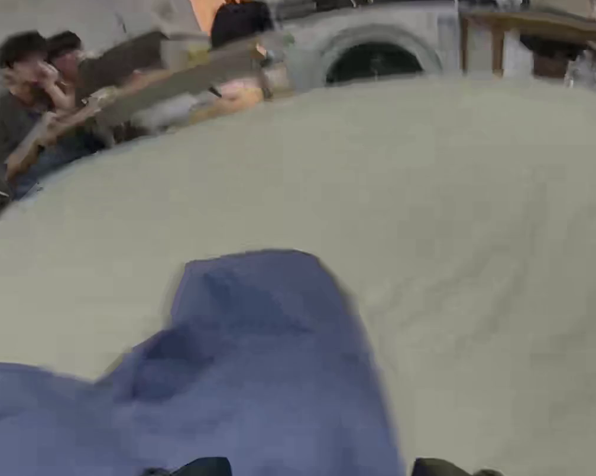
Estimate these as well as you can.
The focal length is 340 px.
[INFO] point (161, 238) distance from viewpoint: 390 mm
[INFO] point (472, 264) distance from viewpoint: 228 mm
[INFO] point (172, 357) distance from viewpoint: 215 mm
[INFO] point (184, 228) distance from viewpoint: 391 mm
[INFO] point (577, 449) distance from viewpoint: 107 mm
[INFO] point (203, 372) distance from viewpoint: 202 mm
